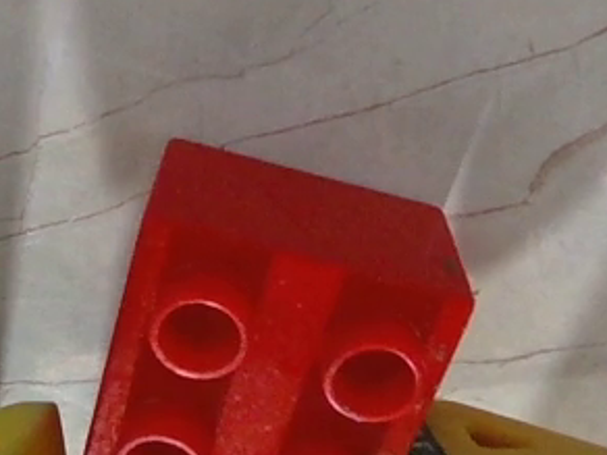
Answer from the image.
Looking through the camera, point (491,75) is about 0.09 meters away.
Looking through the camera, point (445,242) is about 0.09 meters away.
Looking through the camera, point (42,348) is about 0.10 meters away.
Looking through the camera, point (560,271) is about 0.10 meters away.
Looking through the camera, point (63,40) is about 0.08 meters away.
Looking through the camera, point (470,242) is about 0.10 meters away.
